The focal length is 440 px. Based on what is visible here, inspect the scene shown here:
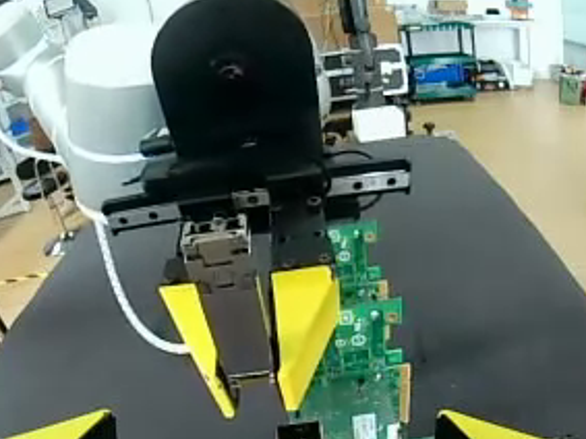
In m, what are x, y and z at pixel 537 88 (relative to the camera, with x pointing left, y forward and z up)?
(-2.392, 3.717, 1.360)

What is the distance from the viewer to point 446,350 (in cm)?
34.2

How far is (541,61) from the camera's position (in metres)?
3.72

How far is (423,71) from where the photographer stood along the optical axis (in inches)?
139.43

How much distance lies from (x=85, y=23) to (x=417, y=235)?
412.0 centimetres

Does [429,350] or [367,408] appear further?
[429,350]

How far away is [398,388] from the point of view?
0.22m

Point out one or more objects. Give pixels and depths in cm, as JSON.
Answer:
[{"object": "small grey metal cage", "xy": [301, 437], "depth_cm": 13.1}]

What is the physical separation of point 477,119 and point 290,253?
3327 mm

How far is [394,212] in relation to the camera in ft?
1.86

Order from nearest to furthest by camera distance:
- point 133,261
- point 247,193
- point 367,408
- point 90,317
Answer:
point 247,193
point 367,408
point 90,317
point 133,261

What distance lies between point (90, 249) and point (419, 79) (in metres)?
3.50

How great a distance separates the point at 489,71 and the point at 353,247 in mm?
4104

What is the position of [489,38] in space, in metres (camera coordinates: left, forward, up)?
(-1.864, 3.653, 1.784)

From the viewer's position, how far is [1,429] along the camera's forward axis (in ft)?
1.08

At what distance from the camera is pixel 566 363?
29.4cm

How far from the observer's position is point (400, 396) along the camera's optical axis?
0.724 ft

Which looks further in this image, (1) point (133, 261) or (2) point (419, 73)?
(2) point (419, 73)
